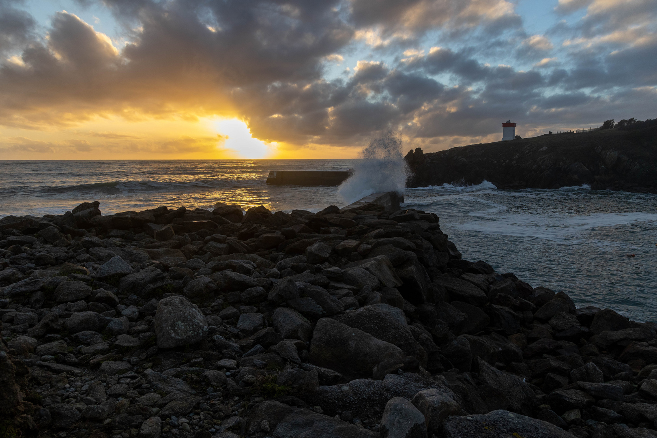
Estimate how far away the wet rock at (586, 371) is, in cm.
329.5
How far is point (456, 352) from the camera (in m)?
3.053
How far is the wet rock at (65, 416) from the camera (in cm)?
173.6
